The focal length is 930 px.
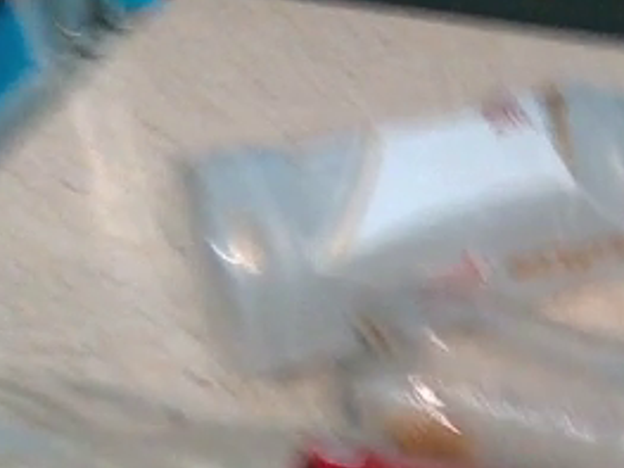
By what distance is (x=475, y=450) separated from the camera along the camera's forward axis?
0.791 ft

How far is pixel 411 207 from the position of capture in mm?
261

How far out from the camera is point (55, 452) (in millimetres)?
279

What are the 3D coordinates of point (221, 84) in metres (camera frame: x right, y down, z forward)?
(-0.038, -0.065, 0.438)

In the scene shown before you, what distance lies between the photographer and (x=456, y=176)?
0.266 m

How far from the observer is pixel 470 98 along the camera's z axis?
423 mm

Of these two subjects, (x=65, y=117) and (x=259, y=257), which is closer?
(x=259, y=257)

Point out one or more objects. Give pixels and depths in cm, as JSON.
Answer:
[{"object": "white bottle", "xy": [456, 219], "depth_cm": 26.1}]

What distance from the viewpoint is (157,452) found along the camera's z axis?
276mm

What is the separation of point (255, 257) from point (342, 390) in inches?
1.79

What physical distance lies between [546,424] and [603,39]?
10.93 inches

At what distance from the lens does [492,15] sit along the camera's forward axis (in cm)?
47.7

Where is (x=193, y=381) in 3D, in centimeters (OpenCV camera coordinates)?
(-3.7, 4.7, 29.7)

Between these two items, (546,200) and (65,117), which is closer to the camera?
(546,200)

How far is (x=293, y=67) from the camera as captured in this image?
44.8 centimetres

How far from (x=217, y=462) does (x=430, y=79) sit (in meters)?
0.231

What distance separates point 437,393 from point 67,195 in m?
0.190

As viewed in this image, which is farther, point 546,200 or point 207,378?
point 207,378
